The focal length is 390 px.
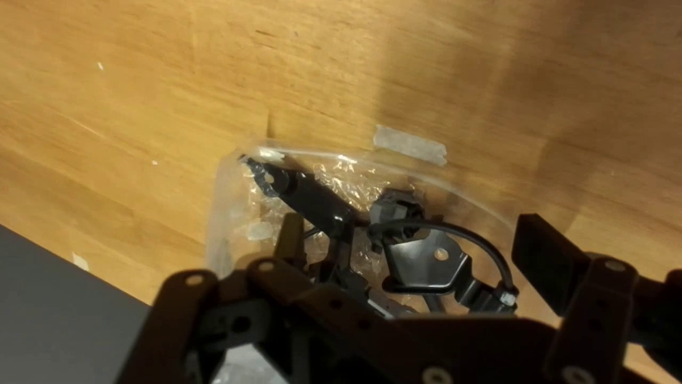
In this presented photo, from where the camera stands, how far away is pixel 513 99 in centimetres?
18.1

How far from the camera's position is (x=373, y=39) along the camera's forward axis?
0.195 metres

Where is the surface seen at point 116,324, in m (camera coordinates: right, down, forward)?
(-0.283, 0.164, 0.492)

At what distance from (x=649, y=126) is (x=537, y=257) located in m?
0.080

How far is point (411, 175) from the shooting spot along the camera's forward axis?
0.222 metres

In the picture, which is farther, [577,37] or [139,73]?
[139,73]

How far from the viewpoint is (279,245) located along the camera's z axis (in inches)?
5.09

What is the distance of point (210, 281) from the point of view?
0.345 feet

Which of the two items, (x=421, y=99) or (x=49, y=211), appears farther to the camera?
(x=49, y=211)

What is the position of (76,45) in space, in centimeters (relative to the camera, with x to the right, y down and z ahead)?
(-19.3, -10.8, 28.4)

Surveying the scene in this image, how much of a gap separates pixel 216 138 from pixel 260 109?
0.159 feet

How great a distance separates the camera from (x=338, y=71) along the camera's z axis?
21.1 centimetres

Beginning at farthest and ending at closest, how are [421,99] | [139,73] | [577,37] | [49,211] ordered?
1. [49,211]
2. [139,73]
3. [421,99]
4. [577,37]

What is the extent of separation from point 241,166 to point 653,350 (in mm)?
229

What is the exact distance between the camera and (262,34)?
21.9 cm

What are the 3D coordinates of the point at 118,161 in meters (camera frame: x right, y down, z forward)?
(-0.192, -0.027, 0.336)

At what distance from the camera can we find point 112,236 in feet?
1.342

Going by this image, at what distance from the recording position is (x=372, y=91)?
208 millimetres

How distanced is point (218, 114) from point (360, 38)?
115mm

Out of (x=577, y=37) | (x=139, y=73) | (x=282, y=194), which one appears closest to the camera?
(x=577, y=37)

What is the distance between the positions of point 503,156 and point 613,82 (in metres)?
0.054

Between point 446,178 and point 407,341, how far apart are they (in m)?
0.152

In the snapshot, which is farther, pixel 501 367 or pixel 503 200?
pixel 503 200
